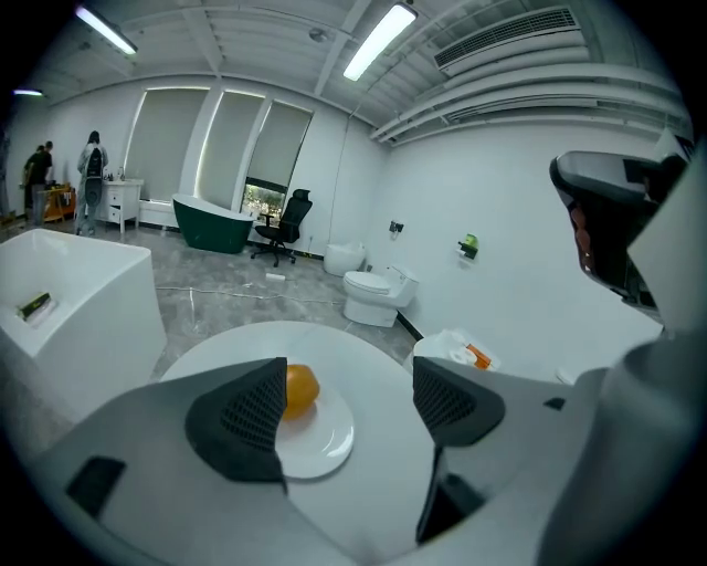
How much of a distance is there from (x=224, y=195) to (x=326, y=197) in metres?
1.728

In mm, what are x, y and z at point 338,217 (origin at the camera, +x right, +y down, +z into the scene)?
(-286, -1146, 2934)

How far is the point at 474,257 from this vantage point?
1.287 m

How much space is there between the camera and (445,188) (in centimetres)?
161.4

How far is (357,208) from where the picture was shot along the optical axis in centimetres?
296.2

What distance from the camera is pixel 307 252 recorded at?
3.020 meters

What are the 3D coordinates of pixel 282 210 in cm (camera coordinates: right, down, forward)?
(-125.2, -120.6, 265.3)

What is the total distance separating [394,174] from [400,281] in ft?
6.513

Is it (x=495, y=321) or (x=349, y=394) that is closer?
(x=349, y=394)

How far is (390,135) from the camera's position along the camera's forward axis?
2.195 metres

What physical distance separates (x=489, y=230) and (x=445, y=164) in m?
1.054

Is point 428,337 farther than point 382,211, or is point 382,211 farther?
point 382,211

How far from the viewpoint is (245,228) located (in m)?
2.014

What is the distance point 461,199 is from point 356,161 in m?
2.038

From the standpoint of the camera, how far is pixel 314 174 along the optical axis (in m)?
2.494

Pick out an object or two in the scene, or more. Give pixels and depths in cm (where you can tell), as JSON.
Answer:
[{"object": "table", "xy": [372, 352], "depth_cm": 40.0}, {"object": "plate", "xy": [319, 447]}, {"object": "food", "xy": [304, 387]}]

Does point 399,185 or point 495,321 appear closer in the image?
point 495,321

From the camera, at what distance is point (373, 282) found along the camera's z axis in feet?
5.262
